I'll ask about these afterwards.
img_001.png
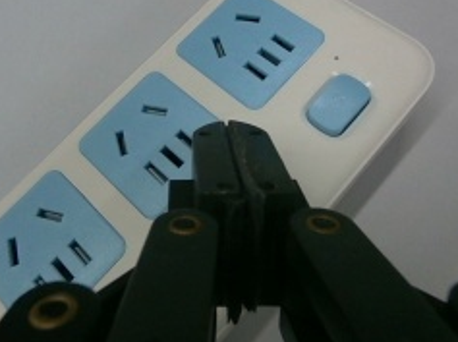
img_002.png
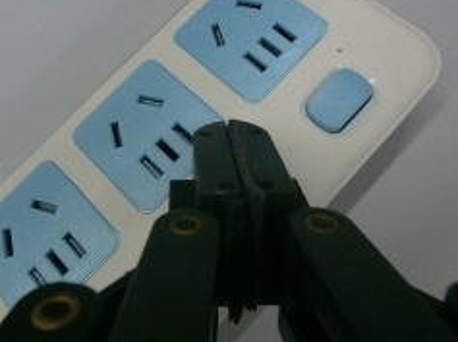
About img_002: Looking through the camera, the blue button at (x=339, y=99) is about 0.116 m away.
